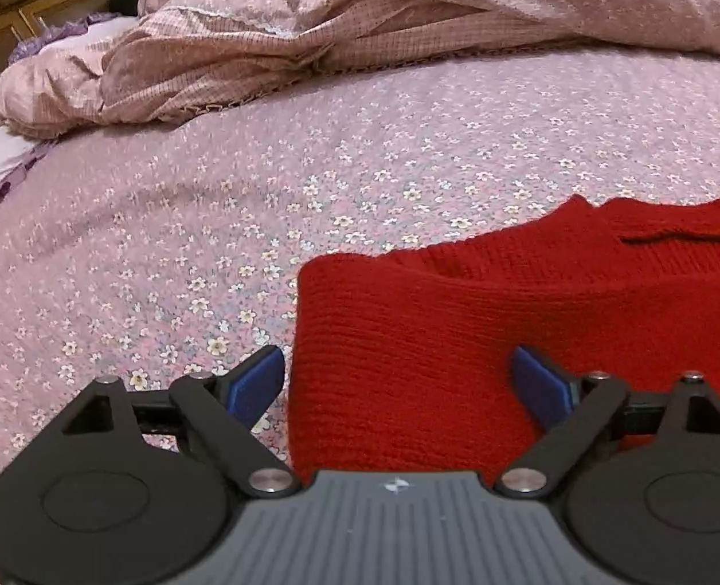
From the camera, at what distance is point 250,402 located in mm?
117

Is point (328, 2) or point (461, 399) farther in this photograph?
point (328, 2)

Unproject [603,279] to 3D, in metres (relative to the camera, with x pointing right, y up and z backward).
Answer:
(0.110, 0.004, -0.173)

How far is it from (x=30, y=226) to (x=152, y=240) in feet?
0.75

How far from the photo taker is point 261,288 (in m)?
0.23

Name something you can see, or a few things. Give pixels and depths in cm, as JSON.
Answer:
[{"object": "floral pink bedsheet", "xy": [284, 191], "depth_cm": 29.9}, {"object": "rumpled pink duvet", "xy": [399, 8], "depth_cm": 40.9}, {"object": "red knit sweater", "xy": [571, 306], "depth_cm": 14.1}]

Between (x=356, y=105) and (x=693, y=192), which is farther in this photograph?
(x=356, y=105)

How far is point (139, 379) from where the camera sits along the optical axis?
19.4 cm

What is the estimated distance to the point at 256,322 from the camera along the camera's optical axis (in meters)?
0.21

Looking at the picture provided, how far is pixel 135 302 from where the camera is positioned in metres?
0.24

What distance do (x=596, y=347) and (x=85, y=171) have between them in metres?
0.55

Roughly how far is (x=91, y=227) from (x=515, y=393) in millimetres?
357

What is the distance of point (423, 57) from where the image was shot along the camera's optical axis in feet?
1.49

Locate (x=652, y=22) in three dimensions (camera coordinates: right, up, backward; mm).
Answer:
(376, 346, -378)

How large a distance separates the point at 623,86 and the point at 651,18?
0.17 meters

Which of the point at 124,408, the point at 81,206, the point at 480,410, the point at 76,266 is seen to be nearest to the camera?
the point at 124,408

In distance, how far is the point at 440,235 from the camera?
0.24m

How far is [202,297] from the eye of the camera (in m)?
0.23
